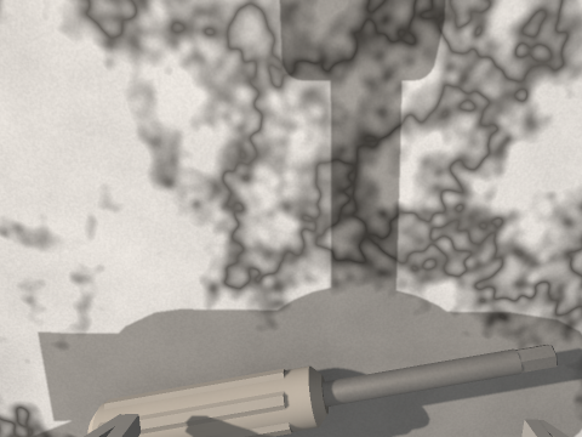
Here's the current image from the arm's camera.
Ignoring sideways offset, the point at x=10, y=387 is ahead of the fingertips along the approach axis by 2 cm.
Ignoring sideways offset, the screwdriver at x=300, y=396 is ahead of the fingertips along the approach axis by 1 cm.
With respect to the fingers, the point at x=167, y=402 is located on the left.
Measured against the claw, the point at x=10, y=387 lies left.
